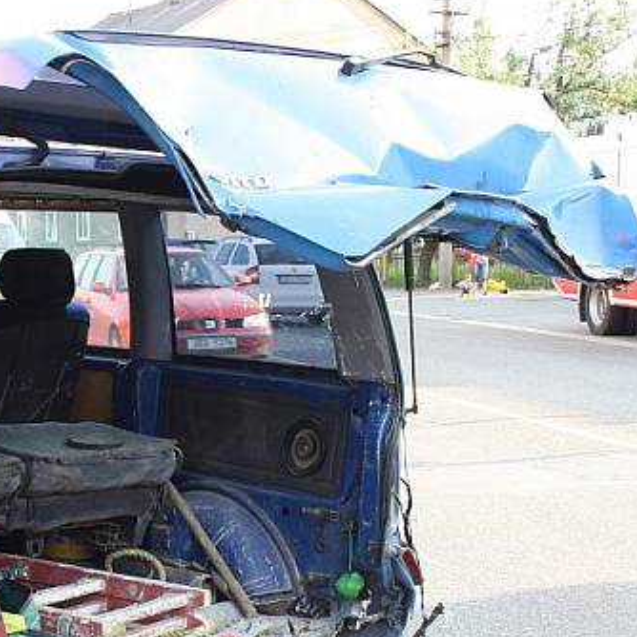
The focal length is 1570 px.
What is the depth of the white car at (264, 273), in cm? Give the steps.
Opposite edges: (230, 237), (319, 321)
Actual size ≈ 41.4 cm
Apparent size = √((319 − 230)² + (321 − 237)²) = 122 px
Distance from the camera = focal length × actual size / apparent size = 1570 × 41.4 / 122 = 532.8 cm
